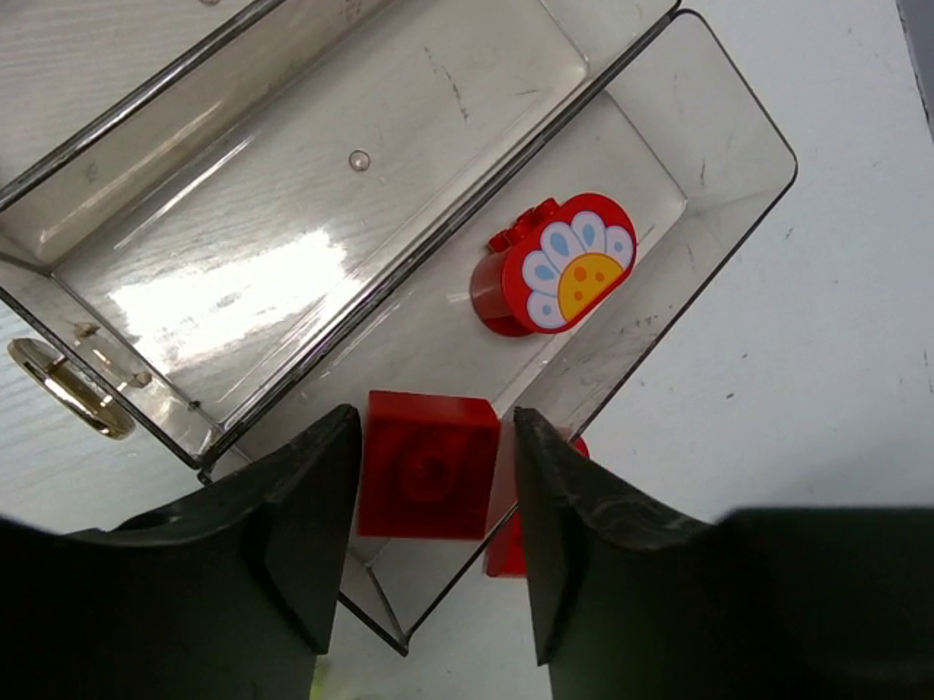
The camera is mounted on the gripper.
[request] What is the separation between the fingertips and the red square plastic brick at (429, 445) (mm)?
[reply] I'd put it at 14 mm.
